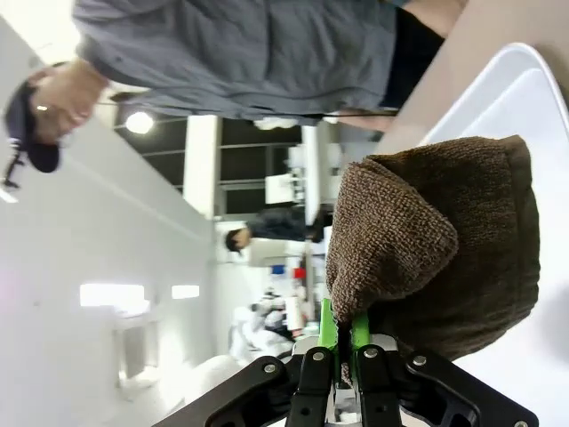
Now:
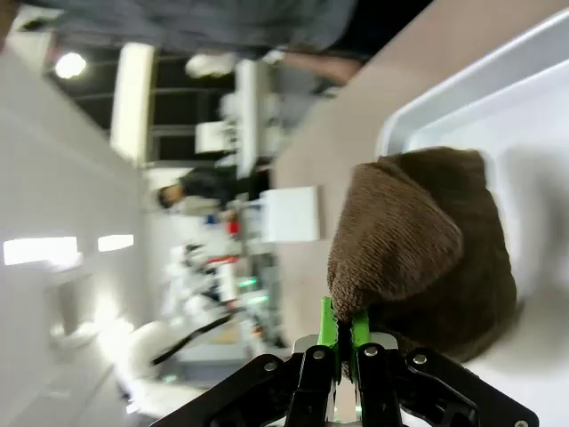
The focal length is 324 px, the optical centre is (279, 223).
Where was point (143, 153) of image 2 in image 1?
[212, 207]
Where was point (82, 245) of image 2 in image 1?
[149, 293]
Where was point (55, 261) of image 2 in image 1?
[123, 307]
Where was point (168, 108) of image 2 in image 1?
[235, 164]
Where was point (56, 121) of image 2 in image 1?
[127, 174]
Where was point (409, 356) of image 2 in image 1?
on the gripper
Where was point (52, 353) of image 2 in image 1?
[115, 389]
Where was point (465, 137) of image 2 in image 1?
hidden
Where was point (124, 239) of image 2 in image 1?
[190, 290]
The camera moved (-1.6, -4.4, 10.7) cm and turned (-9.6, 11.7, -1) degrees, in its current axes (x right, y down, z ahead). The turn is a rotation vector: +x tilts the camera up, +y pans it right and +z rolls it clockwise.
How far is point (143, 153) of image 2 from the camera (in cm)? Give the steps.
Same point in image 1: (212, 207)
Lens distortion: too large to triangulate
Estimated depth ≈ 513.4 cm
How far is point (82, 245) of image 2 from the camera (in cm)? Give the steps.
Same point in image 1: (149, 293)
Lens distortion: too large to triangulate
Estimated depth ≈ 301.0 cm
